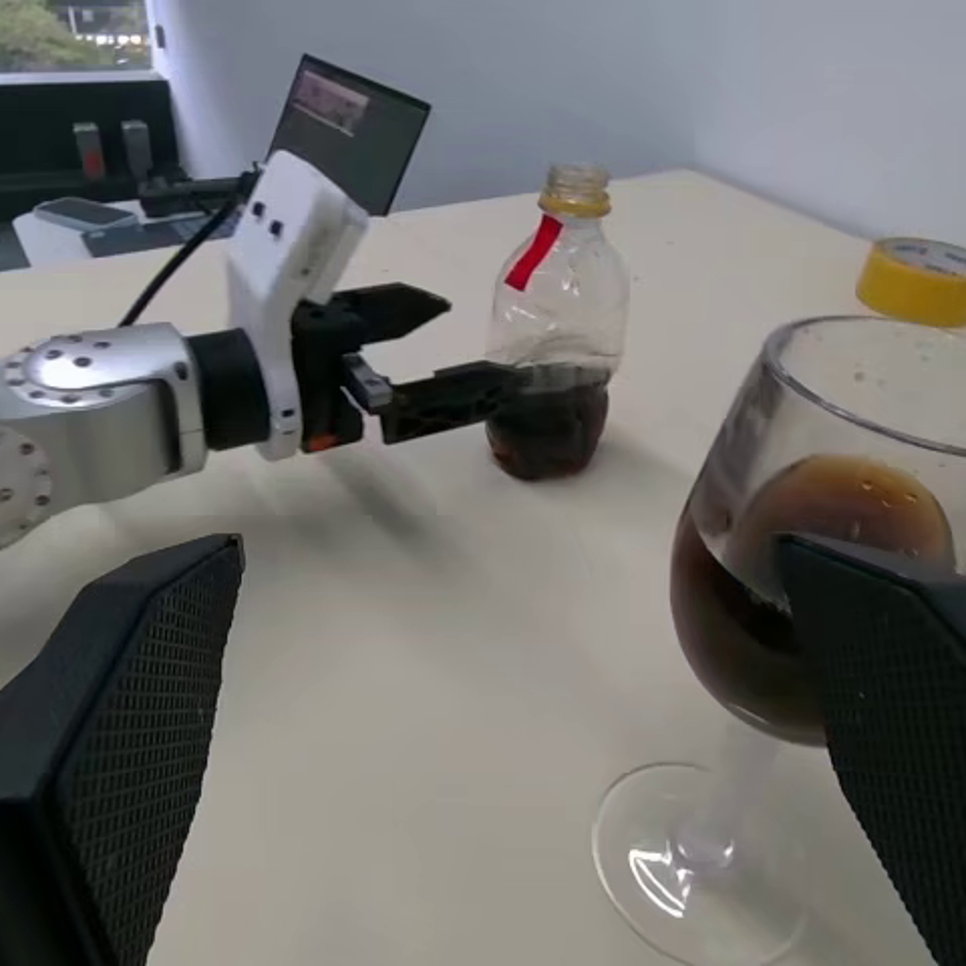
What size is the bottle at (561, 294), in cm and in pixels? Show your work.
Real size ≈ 15.0 cm
Opposite edges: (539, 477), (578, 166)
Size in the image = sqrt((578 - 539)^2 + (477 - 166)^2) = 313 px
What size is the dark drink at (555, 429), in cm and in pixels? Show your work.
Real size ≈ 6.1 cm
Opposite edges: (492, 445), (607, 417)
Size in the image = sqrt((607 - 492)^2 + (445 - 417)^2) = 118 px
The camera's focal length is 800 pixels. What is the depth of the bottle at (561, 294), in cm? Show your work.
Depth = focal length * real size / size in the image = 800 * 15.0 / 313 = 38.3 cm
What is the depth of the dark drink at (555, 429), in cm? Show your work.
Depth = focal length * real size / size in the image = 800 * 6.1 / 118 = 41.4 cm
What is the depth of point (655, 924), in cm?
23.8
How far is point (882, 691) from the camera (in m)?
0.08
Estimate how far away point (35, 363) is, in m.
0.29
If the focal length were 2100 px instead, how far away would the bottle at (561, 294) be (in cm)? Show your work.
Depth = focal length * real size / size in the image = 2100 * 15.0 / 313 = 100.6 cm
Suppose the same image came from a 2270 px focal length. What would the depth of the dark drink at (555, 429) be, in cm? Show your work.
Depth = focal length * real size / size in the image = 2270 * 6.1 / 118 = 117.3 cm
